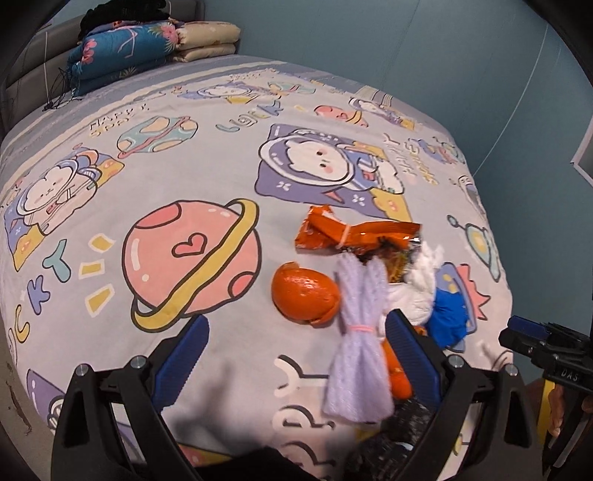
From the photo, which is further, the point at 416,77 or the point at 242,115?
the point at 416,77

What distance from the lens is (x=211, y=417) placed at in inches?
4.99

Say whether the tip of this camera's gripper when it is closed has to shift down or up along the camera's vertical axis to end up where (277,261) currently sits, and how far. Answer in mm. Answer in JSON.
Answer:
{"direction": "up", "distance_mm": 25}

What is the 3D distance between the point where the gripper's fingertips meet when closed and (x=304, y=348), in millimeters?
67

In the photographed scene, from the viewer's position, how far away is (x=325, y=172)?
1.141 feet

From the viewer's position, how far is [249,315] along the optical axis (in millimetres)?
186

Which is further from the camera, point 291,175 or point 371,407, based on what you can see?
point 291,175

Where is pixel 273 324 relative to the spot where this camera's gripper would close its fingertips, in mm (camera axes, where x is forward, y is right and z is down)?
(56, -20, 27)

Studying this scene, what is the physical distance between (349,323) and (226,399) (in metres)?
0.11

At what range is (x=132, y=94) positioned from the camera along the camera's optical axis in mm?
487

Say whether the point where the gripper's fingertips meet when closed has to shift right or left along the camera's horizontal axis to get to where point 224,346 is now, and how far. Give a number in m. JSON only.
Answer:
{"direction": "left", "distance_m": 0.058}

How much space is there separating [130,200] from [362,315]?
0.30 m

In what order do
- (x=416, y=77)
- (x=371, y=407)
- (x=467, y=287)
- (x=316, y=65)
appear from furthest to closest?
(x=316, y=65)
(x=416, y=77)
(x=467, y=287)
(x=371, y=407)

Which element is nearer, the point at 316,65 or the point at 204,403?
the point at 204,403

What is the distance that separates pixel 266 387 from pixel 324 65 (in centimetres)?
176.4

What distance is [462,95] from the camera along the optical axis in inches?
35.61

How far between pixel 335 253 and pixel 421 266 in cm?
9.8

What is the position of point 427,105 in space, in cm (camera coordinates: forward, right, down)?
(108.7, 86.3, -96.6)

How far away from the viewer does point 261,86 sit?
2.049ft

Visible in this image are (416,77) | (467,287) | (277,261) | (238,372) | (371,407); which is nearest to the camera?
(371,407)

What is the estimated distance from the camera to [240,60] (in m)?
1.05

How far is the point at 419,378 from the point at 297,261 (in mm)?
174

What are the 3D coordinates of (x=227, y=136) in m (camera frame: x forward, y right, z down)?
(0.366, -0.127, -0.210)

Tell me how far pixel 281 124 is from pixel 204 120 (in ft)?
0.55

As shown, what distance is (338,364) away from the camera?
0.495ft

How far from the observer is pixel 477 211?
430mm

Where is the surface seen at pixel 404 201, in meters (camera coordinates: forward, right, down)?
(0.352, 0.184, -0.085)
